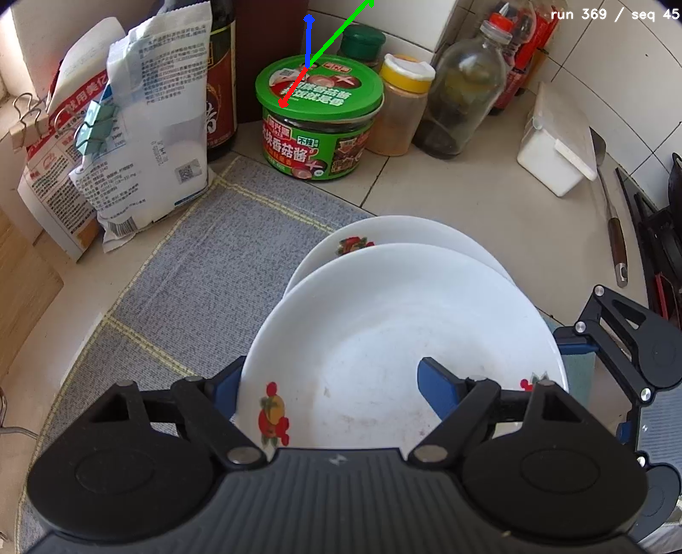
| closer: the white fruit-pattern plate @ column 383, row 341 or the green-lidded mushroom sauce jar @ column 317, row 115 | The white fruit-pattern plate |
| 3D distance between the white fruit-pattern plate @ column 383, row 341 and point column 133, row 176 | 19 centimetres |
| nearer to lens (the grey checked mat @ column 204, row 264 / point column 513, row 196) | The grey checked mat @ column 204, row 264 |
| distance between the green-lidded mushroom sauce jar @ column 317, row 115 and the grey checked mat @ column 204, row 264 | 13 centimetres |
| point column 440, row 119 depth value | 28 centimetres |
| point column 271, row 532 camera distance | 4 centimetres |
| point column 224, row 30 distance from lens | 16 centimetres |
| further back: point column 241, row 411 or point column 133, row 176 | Point column 133, row 176 |
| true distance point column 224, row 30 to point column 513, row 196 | 34 centimetres |
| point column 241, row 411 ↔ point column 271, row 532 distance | 8 centimetres |
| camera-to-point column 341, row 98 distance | 21 centimetres |
